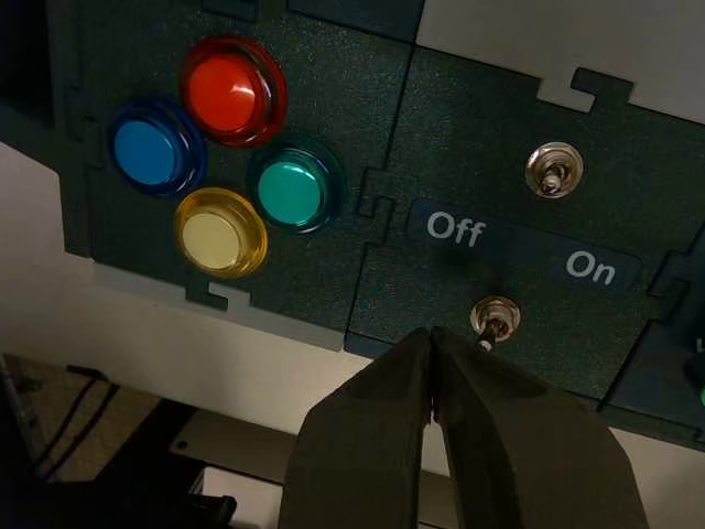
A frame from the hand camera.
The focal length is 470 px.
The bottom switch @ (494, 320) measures 0.017 meters across.
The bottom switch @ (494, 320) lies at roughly 0.162 meters from the camera.
